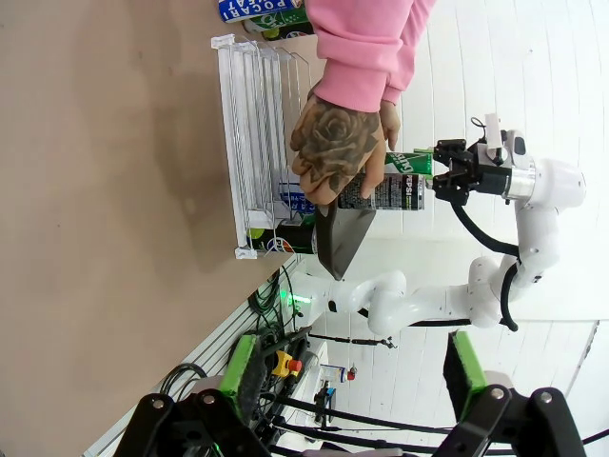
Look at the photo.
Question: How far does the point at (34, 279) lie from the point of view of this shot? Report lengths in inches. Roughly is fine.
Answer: 10 inches, roughly.

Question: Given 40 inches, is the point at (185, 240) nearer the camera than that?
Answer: yep

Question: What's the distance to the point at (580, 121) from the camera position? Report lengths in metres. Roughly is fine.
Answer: That's 1.48 metres.

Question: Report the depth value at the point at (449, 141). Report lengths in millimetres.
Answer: Maybe 599 millimetres.

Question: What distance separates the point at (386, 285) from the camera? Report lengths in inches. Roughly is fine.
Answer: I'd estimate 42 inches.

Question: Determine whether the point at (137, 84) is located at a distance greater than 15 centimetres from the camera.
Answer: yep

